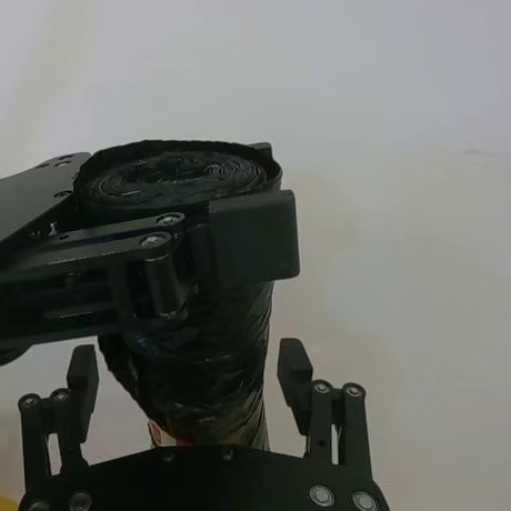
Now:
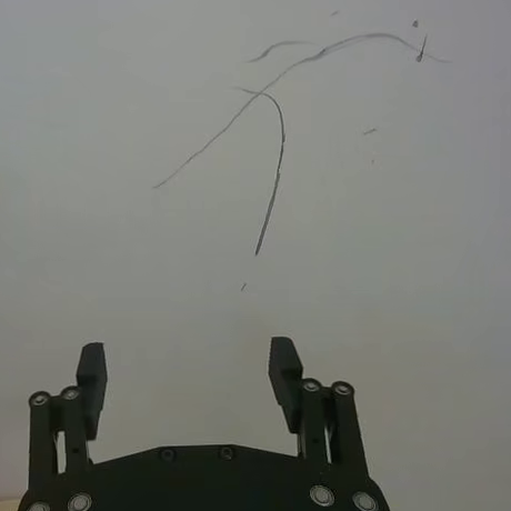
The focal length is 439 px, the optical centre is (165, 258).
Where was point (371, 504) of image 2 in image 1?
on the gripper
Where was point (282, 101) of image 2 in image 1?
out of view
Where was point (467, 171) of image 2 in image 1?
out of view
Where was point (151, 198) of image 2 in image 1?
out of view
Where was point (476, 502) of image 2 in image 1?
out of view
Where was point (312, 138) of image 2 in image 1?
out of view
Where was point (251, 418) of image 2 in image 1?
out of view
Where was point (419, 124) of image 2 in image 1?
out of view
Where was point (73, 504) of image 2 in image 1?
on the gripper
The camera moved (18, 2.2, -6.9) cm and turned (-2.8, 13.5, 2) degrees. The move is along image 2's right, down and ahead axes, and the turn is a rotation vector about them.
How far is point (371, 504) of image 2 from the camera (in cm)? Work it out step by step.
Match in image 1: it moves with the camera, so can't triangulate
Depth by eye ≈ 9.6 cm
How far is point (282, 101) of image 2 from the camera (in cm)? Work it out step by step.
Match in image 1: out of view, so can't triangulate
Depth by eye ≈ 27.0 cm
